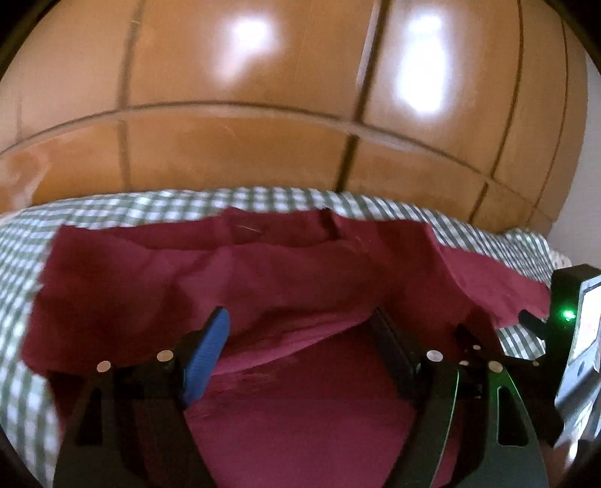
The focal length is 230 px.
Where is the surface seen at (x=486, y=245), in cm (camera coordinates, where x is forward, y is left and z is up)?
(39.6, -40.5, 1.9)

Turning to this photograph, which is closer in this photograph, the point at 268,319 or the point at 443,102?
the point at 268,319

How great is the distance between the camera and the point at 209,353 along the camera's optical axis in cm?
8.4

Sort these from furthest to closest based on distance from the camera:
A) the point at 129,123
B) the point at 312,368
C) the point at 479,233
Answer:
the point at 479,233 > the point at 129,123 > the point at 312,368

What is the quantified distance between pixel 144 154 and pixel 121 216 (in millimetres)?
110

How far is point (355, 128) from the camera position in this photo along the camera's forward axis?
326 millimetres

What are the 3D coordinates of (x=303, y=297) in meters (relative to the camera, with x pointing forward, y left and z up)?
(0.177, 0.000, -0.033)

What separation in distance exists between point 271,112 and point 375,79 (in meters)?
0.170

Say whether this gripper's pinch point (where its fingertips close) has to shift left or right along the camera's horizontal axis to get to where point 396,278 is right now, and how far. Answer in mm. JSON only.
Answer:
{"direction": "right", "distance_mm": 92}

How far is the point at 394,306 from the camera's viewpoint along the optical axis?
18.7cm

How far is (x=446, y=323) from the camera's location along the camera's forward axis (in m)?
0.177

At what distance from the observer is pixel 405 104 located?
303 millimetres

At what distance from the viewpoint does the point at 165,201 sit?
0.284 metres

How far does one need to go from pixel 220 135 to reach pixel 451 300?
0.362 meters

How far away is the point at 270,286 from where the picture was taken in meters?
0.175

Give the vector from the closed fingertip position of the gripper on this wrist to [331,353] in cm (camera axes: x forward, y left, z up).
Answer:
(2.4, -2.1, -3.5)

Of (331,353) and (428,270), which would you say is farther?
(428,270)

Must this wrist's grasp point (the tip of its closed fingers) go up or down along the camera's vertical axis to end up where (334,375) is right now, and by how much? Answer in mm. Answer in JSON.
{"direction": "down", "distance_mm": 47}

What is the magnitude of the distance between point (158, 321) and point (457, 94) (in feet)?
1.801

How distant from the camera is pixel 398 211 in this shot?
38.4 cm

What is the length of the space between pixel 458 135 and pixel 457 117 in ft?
0.129

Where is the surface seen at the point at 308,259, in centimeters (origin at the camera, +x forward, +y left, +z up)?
(20.1, -0.5, -0.4)

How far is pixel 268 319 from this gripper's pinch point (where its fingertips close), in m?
0.036

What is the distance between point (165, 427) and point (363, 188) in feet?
1.390

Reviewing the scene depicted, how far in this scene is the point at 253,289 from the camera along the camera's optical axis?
16.8 centimetres

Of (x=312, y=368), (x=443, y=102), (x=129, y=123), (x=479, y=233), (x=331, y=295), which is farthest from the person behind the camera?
(x=479, y=233)

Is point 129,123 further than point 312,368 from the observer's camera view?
Yes
